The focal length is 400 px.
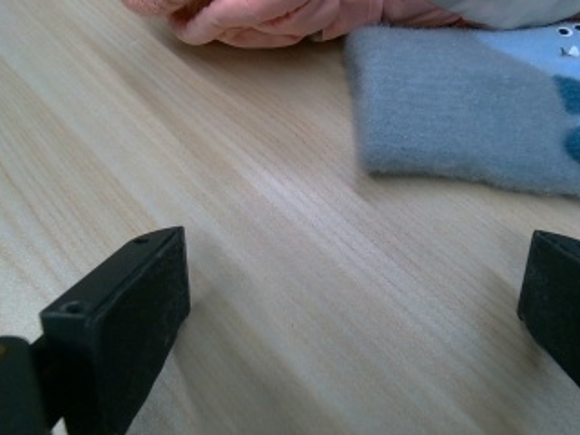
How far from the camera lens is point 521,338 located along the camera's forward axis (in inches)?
3.63

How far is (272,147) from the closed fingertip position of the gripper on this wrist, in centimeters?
3.8

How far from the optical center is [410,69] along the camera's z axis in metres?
0.11

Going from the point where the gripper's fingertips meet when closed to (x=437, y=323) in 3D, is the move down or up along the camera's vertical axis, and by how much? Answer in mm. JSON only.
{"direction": "down", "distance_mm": 20}

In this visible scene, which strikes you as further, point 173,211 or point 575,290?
point 173,211

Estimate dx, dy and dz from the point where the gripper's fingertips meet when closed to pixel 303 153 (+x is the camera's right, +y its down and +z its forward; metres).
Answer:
(-0.012, -0.027, 0.012)

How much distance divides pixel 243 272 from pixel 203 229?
18mm

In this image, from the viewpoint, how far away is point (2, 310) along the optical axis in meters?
0.10

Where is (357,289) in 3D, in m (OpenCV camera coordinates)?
(0.018, 0.019, 0.101)

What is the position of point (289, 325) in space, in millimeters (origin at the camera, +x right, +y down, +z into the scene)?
(0, 27, 98)

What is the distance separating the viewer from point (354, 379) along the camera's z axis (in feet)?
0.30

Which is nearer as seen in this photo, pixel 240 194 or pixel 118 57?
pixel 240 194

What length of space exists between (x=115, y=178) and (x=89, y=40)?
69mm

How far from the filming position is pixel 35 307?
4.13 inches

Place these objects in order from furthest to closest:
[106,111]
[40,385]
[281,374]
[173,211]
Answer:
1. [106,111]
2. [173,211]
3. [281,374]
4. [40,385]

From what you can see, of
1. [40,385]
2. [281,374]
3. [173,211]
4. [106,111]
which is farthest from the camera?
[106,111]

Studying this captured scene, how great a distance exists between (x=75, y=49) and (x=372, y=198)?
0.13m

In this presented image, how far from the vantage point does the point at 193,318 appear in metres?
0.10

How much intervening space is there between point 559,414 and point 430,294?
3.7 centimetres

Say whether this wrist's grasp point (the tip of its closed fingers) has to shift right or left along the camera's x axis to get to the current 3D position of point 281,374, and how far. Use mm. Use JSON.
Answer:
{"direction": "left", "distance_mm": 18}

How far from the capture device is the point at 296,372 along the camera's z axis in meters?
0.09

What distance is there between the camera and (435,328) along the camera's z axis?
95 mm

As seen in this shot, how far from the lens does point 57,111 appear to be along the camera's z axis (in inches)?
5.44

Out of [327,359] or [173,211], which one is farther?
[173,211]

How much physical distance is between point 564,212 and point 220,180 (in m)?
0.10

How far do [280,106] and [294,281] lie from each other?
0.204 feet

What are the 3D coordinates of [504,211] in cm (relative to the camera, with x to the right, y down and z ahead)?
(6.2, -0.2, 10.9)
